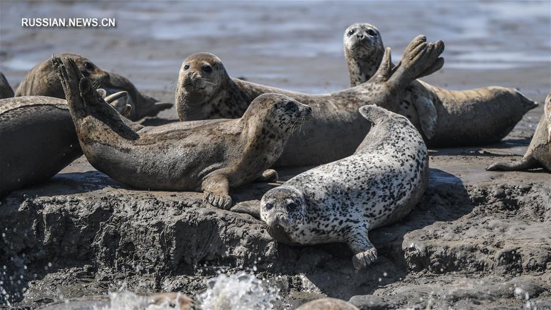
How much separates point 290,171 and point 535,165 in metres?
2.02

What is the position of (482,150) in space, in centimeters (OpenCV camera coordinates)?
(197, -4, 1812)

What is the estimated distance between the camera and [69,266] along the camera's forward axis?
13.7m

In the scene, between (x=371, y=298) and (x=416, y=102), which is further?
(x=416, y=102)

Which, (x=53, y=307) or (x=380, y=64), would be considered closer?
(x=53, y=307)

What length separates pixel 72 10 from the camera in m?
54.1

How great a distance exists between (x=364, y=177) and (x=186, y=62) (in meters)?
3.43

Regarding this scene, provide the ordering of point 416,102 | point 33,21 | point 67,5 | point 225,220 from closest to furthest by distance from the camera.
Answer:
1. point 225,220
2. point 416,102
3. point 33,21
4. point 67,5

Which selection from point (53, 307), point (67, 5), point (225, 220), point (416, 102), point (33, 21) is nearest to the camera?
point (53, 307)

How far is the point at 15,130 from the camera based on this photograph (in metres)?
14.4

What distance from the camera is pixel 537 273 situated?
12156 millimetres

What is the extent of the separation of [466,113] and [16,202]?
6270 mm

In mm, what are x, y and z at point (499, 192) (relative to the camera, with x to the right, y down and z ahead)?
(1663, 280, 14141)

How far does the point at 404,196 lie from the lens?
13.5m

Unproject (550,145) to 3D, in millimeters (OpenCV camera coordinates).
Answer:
(2169, -75, 15023)

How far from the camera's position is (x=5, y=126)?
14.4 metres

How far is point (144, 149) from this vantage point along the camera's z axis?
14391 mm

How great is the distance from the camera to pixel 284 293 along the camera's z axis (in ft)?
41.2

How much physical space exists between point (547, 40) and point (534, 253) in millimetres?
27019

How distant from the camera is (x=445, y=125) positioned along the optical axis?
18.6 m

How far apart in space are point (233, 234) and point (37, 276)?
1.65m

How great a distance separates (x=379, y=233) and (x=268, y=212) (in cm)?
113

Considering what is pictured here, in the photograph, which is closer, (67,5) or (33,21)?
(33,21)
